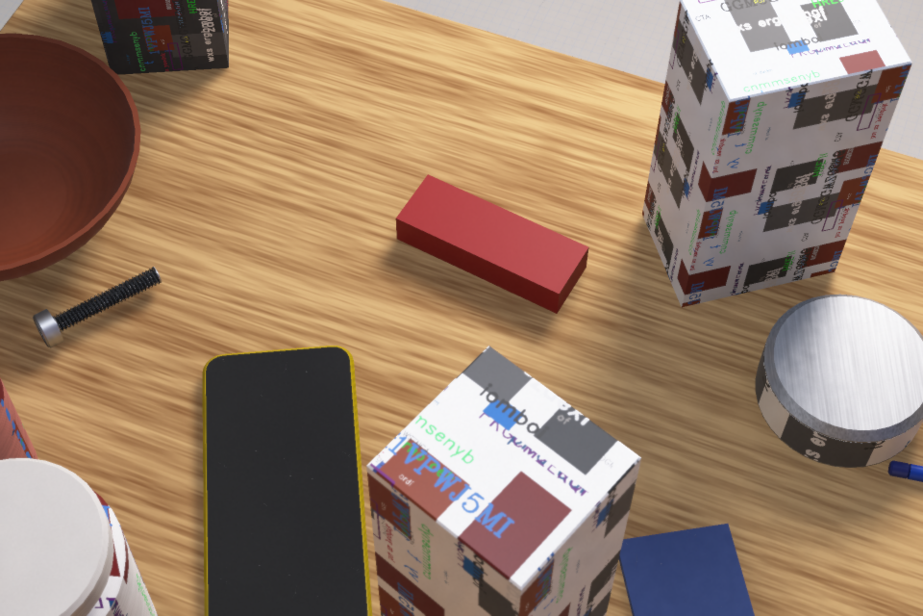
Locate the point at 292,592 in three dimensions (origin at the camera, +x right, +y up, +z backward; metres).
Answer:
(-0.079, -0.132, -0.711)

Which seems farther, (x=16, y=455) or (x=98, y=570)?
(x=16, y=455)

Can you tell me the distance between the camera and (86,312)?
0.792m

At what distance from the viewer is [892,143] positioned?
193.5 cm

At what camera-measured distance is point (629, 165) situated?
86.2cm

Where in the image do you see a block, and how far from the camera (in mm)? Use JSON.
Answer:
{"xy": [492, 243], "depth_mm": 808}

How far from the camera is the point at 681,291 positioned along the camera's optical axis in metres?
0.802

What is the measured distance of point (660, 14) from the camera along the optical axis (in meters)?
2.055

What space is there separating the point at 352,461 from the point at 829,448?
0.232m

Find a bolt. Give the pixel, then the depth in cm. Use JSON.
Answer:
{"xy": [92, 306], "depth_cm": 79.2}

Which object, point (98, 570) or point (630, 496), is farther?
point (98, 570)

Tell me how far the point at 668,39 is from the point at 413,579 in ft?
5.079

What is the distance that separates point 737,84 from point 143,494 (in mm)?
344

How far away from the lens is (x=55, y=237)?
825mm

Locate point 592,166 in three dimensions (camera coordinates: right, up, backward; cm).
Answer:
(7.4, 7.9, -86.1)

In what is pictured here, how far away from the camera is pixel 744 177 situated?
72.3cm

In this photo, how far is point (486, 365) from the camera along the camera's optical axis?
1.817ft

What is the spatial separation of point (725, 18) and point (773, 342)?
0.164 m

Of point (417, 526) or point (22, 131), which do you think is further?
point (22, 131)
